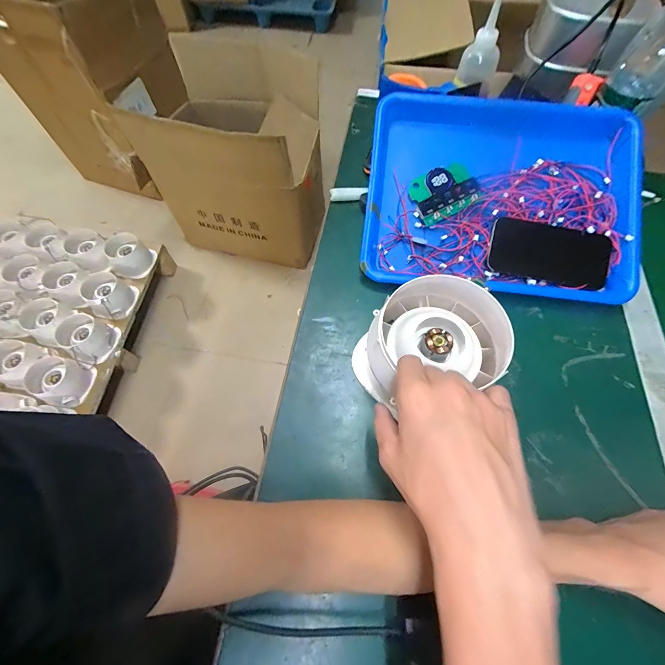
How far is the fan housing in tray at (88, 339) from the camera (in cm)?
97.8
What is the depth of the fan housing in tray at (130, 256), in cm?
112.2
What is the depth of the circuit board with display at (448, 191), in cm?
40.7
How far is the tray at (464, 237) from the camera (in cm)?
40.7
